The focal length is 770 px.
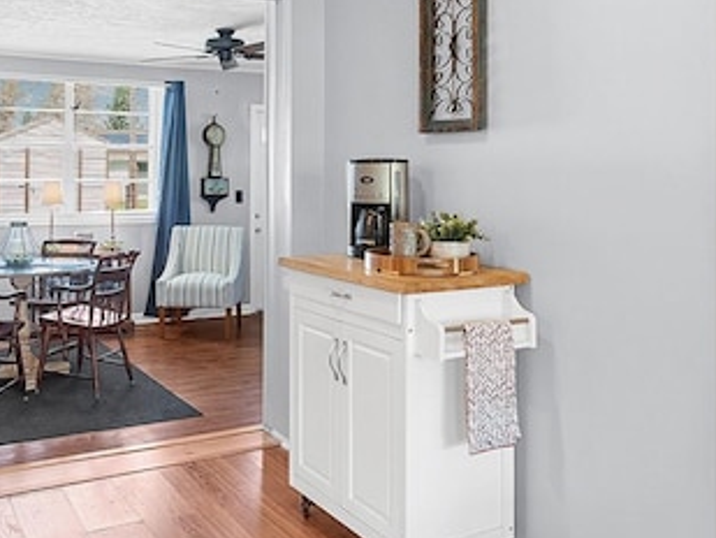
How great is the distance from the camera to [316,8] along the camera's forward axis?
3542mm

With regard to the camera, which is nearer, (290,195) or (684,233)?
(684,233)

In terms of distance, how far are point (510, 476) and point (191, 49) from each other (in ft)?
14.0

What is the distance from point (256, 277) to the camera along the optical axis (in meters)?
7.31

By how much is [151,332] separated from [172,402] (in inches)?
80.0

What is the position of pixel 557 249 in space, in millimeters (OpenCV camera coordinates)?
(603, -74, 2568)

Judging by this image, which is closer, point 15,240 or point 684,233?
point 684,233

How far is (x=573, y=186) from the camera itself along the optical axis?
8.18 feet

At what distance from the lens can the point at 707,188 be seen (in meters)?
2.14

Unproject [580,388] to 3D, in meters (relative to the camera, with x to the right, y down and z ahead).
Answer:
(0.65, 0.34, 2.54)

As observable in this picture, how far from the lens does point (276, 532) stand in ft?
9.35

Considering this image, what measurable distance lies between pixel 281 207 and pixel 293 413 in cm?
103

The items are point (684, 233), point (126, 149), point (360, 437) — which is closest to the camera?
point (684, 233)

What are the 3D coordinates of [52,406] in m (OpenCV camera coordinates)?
(-1.70, 0.77, 4.17)

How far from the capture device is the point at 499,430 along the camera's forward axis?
2.52 meters

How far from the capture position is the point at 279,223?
363cm

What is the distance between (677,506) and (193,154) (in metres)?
5.30

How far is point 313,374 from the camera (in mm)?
2868

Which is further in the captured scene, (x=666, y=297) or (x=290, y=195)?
(x=290, y=195)

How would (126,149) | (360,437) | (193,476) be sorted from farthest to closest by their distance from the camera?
(126,149), (193,476), (360,437)

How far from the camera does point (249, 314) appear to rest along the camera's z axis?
285 inches

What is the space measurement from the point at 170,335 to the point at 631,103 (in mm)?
4656

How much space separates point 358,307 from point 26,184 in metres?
4.56
